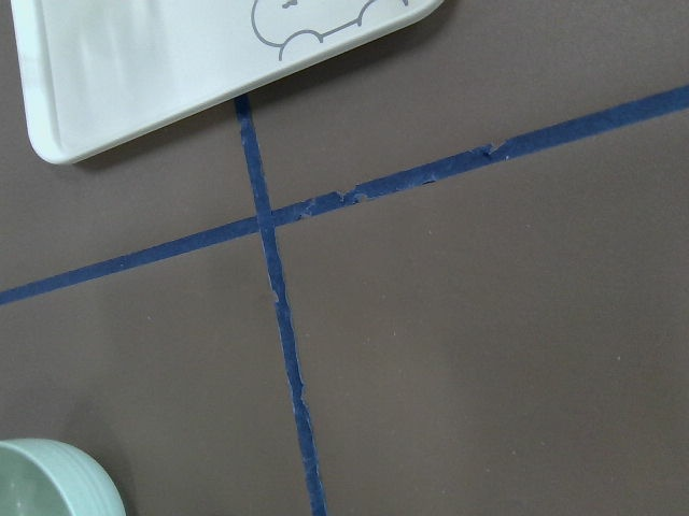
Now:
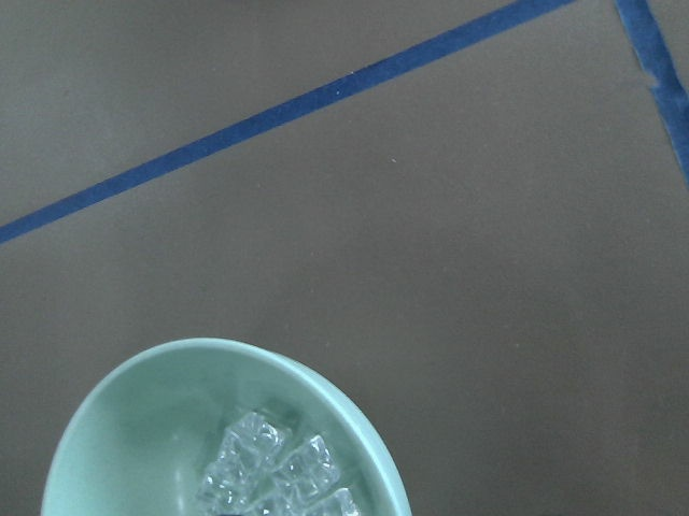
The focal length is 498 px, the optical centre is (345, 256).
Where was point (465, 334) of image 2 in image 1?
[178, 433]
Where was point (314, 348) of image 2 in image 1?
[105, 427]
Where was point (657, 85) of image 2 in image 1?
[278, 301]
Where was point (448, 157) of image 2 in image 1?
[176, 322]
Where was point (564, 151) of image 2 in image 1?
[231, 331]
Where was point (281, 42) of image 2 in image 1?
[92, 221]
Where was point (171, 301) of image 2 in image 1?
[31, 383]
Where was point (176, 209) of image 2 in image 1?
[33, 322]
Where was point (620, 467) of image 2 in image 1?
out of view
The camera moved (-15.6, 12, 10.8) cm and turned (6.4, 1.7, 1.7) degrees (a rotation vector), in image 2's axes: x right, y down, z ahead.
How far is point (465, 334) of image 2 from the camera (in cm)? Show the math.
Match in image 1: (178, 433)
Lens distortion: small
With the camera's turn undone = (178, 433) rotated by (-6.4, -1.7, -1.7) degrees = (159, 506)
Shift in x = 159 − 465 = -306 px
Pixels from centre = 159 − 345 = -186 px
Depth = (focal length × move right − pixels from centre × move ahead) ÷ shift = (498 × (-15.6) − (-186) × 10.8) ÷ (-306) = (-7768.8 − (-2008.8)) ÷ (-306) = -5760 ÷ (-306) = 18.8 cm
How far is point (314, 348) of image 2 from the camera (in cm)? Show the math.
Match in image 1: (105, 427)
Lens distortion: small
With the camera's turn undone = (105, 427) rotated by (-6.4, -1.7, -1.7) degrees = (81, 503)
Shift in x = 81 − 314 = -233 px
Pixels from centre = 81 − 345 = -264 px
Depth = (focal length × move right − pixels from centre × move ahead) ÷ shift = (498 × (-15.6) − (-264) × 10.8) ÷ (-233) = (-7768.8 − (-2851.2)) ÷ (-233) = -4917.6 ÷ (-233) = 21.1 cm
